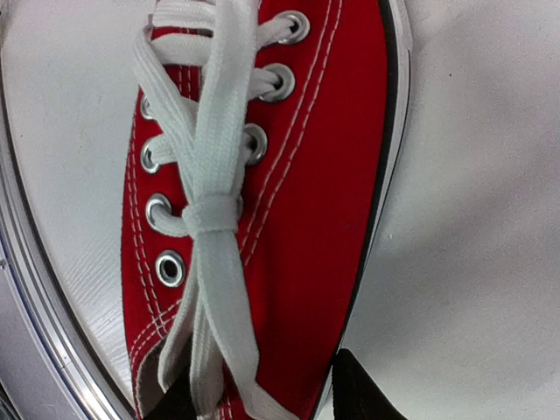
max dimension of the knot: 0.5 inches
dist the shoe at (269,122) to the knot at (213,213): 1.1 inches
